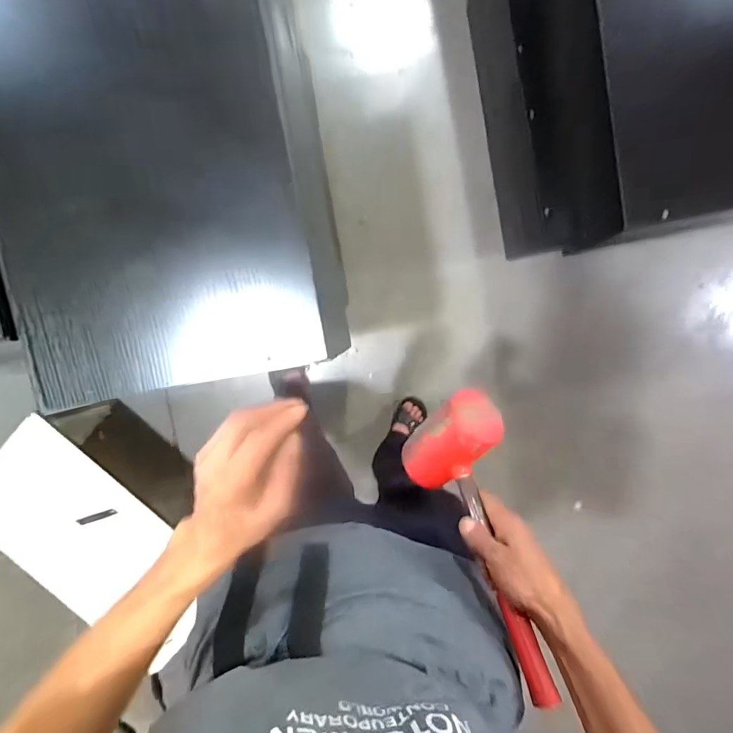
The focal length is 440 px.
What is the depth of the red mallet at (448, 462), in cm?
49.1
